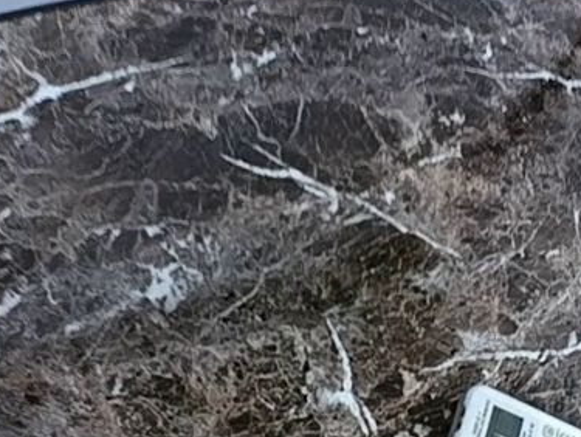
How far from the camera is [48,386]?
250 millimetres

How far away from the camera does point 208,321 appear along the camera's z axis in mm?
287

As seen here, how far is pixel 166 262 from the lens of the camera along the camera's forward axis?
29.8 cm

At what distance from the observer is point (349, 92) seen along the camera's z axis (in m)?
0.392

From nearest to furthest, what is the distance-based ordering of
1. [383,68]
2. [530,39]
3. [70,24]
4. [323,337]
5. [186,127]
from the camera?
[323,337] → [186,127] → [70,24] → [383,68] → [530,39]

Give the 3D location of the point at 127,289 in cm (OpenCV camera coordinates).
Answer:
(-9.1, 3.8, 28.5)

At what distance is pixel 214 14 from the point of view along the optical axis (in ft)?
1.318

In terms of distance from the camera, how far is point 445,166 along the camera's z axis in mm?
380

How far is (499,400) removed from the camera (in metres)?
0.277

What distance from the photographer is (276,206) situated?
33.1cm

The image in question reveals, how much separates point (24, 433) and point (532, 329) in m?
0.321

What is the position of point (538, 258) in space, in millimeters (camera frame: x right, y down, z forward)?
(182, 28, 362)

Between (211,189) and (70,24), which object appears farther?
(70,24)

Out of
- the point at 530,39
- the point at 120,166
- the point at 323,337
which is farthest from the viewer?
the point at 530,39

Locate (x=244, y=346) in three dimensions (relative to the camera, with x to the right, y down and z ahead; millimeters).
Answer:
(-26, 69, 285)

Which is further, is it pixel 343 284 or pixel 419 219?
pixel 419 219

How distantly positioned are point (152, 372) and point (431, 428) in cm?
16.1

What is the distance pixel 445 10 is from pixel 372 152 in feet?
0.706

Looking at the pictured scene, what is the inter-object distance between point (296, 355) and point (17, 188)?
0.196 meters

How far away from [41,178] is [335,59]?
0.236 metres

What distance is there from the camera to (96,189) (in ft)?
1.013

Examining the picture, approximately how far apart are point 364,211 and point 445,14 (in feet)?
0.843

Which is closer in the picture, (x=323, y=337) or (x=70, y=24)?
(x=323, y=337)
